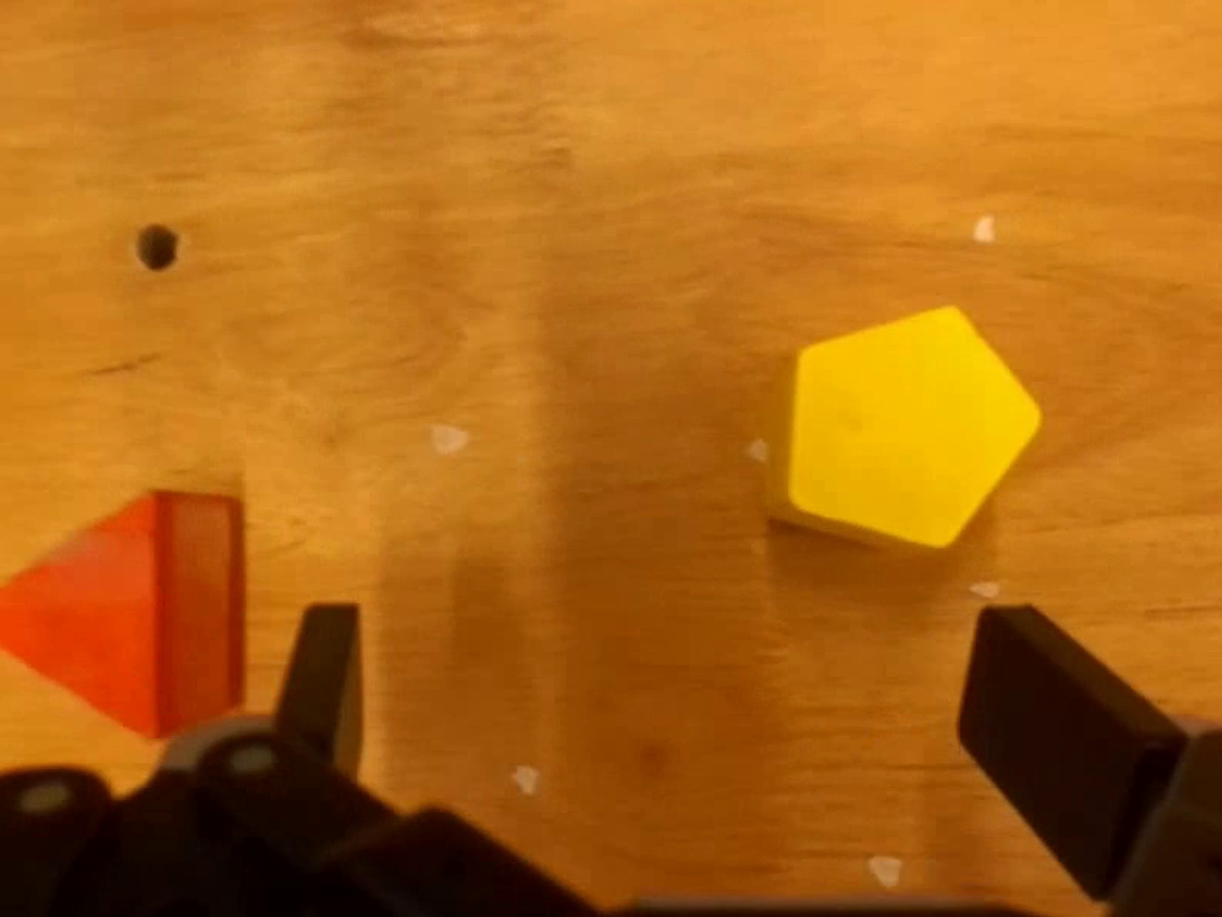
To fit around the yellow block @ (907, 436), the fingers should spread 3.9 cm.
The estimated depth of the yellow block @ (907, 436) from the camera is 18.3 cm.
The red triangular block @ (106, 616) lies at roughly 20.5 cm from the camera.
